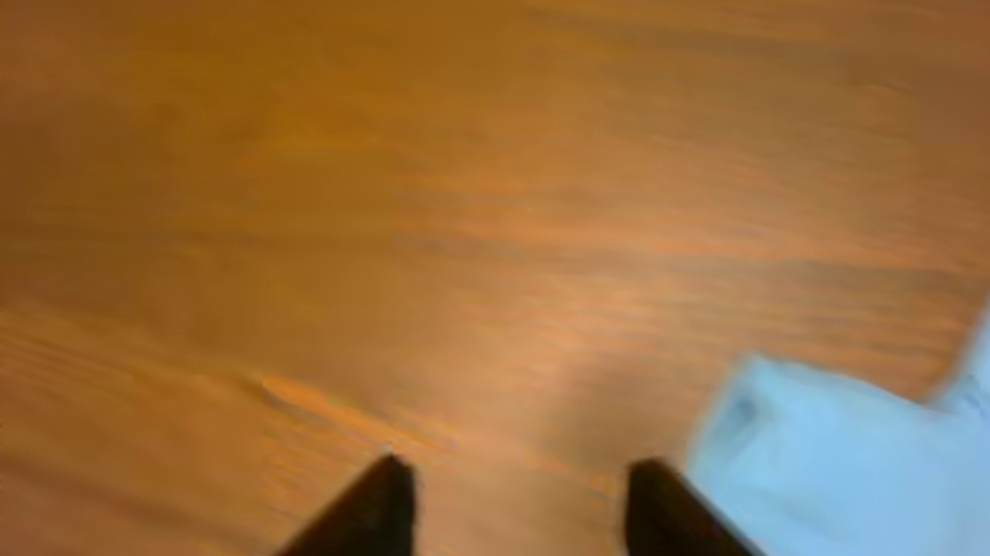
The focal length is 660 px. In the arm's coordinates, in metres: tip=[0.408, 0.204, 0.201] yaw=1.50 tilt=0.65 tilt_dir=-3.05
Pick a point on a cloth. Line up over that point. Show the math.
Cloth: at (968, 506)
Spot straight below the gripper: (575, 423)
Offset right in the image ≈ 0.160 m
Offset up in the image ≈ -0.031 m
Image right, in the arm's axes = (cos(yaw), sin(yaw)) = (cos(1.50), sin(1.50)) = (0.071, 0.997)
Image up, in the arm's axes = (-sin(yaw), cos(yaw)) = (-0.997, 0.071)
Move = offset right × image right + offset up × image up = 0.160 × (0.071, 0.997) + (-0.031) × (-0.997, 0.071) = (0.042, 0.157) m
Goal = tip + move = (0.408, 0.204) + (0.042, 0.157) = (0.450, 0.361) m
Distance to move = √(0.042² + 0.157²) = 0.163 m
Already lined up (within 0.02 m)? 0.163 ≥ 0.02, so no
